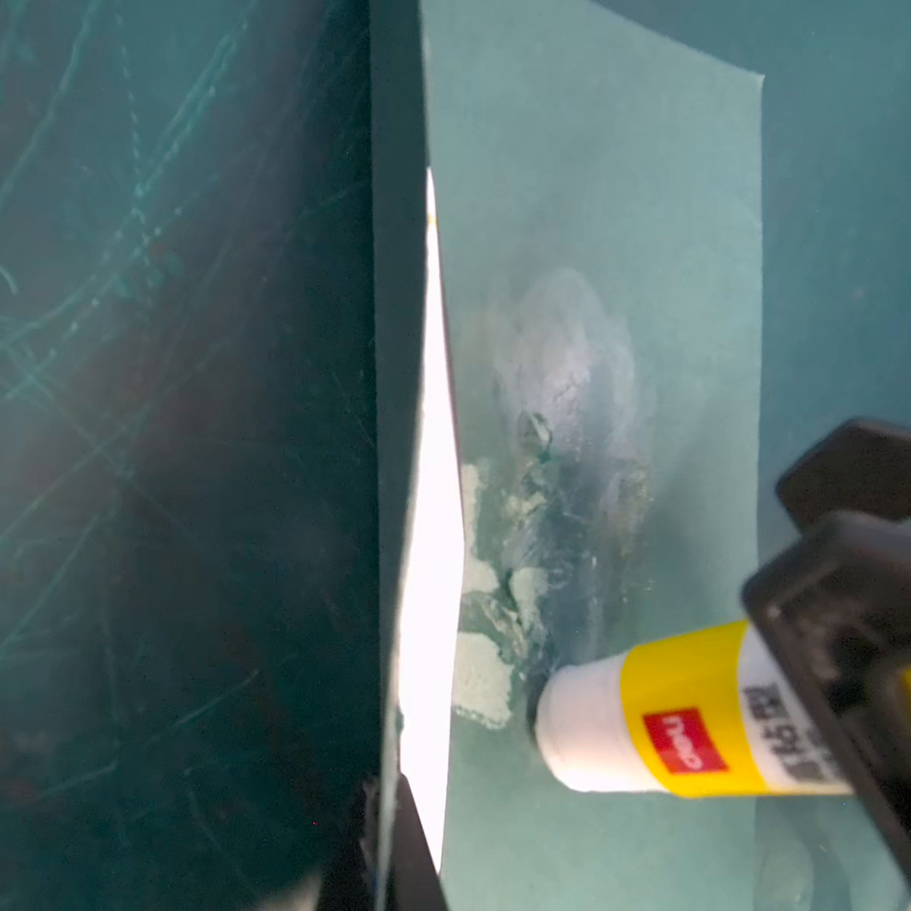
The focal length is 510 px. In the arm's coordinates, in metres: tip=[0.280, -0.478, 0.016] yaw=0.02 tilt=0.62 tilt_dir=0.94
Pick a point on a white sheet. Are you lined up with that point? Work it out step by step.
White sheet: at (423, 553)
Where the gripper would land if it went straight down: (379, 769)
Offset right in the picture ≈ 0.007 m
Offset up in the picture ≈ 0.038 m
Picture right, in the arm's axes = (cos(yaw), sin(yaw)) = (cos(0.02), sin(0.02)) = (1.000, 0.020)
Picture up, in the arm's axes = (-sin(yaw), cos(yaw)) = (-0.020, 1.000)
Move = offset right × picture right + offset up × picture up = 0.007 × (1.000, 0.020) + 0.038 × (-0.020, 1.000) = (0.006, 0.038) m
Goal = tip + move = (0.280, -0.478) + (0.006, 0.038) = (0.286, -0.440) m
Length of the move = √(0.006² + 0.038²) = 0.038 m
Lined up (within 0.02 m)? 0.038 ≥ 0.02, so no
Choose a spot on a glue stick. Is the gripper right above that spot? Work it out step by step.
Glue stick: at (679, 725)
Where the gripper would land if it went straight down: (379, 769)
Offset right in the picture ≈ 0.041 m
Offset up in the picture ≈ 0.012 m
Picture right, in the arm's axes = (cos(yaw), sin(yaw)) = (cos(0.02), sin(0.02)) = (1.000, 0.020)
Picture up, in the arm's axes = (-sin(yaw), cos(yaw)) = (-0.020, 1.000)
Move = offset right × picture right + offset up × picture up = 0.041 × (1.000, 0.020) + 0.012 × (-0.020, 1.000) = (0.041, 0.013) m
Goal = tip + move = (0.280, -0.478) + (0.041, 0.013) = (0.321, -0.465) m
Length of the move = √(0.041² + 0.013²) = 0.043 m
Lined up (within 0.02 m)? 0.043 ≥ 0.02, so no
